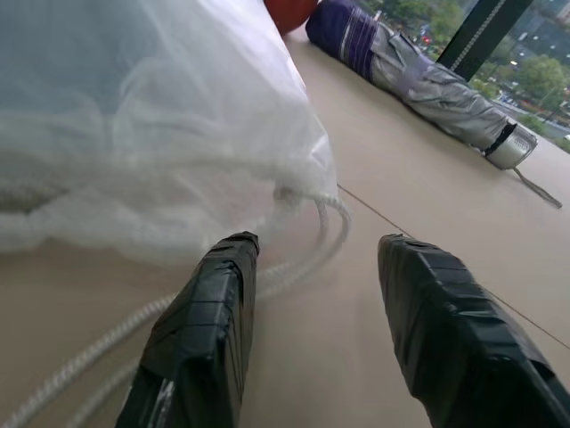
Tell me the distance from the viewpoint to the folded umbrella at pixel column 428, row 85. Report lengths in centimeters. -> 30.3 cm.
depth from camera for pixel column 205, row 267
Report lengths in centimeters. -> 7.9 cm.
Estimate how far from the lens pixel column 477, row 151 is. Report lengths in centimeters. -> 33.3 cm.
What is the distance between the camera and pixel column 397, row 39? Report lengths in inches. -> 12.1 in.
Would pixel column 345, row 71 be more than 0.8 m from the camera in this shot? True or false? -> False.
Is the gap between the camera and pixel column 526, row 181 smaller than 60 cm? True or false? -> True.
